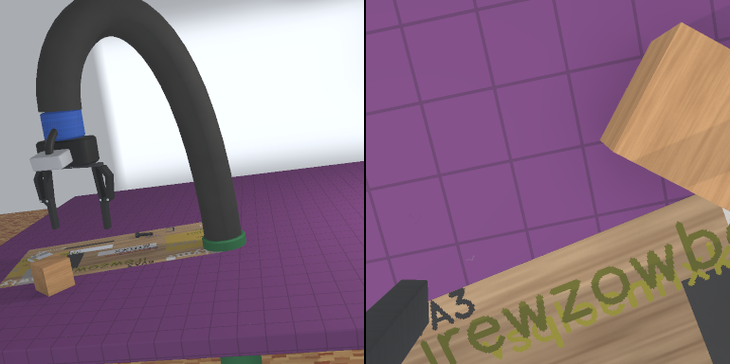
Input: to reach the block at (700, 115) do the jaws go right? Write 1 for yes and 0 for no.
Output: 1
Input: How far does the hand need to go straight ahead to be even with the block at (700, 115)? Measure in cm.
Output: 4.3
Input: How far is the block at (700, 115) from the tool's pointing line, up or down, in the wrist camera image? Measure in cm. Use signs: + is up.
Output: 5.8
